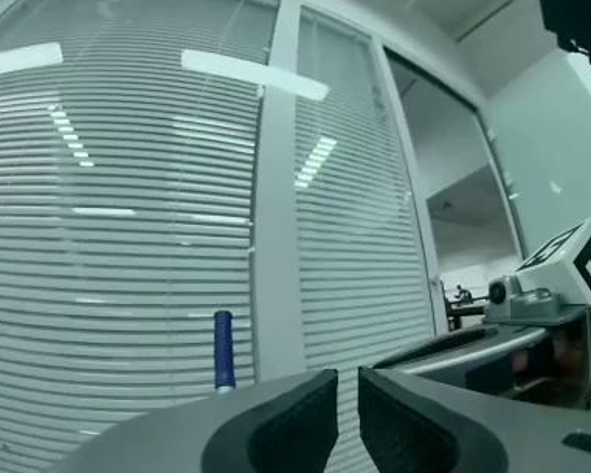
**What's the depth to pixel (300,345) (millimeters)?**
Approx. 454 mm

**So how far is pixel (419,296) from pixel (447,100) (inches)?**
Approx. 60.2 in

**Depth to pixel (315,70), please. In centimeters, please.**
Approx. 75.7 cm

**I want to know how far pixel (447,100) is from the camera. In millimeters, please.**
Approx. 1311 mm

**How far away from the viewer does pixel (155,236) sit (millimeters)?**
Approx. 444 mm

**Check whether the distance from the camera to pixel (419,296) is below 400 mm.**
Nope

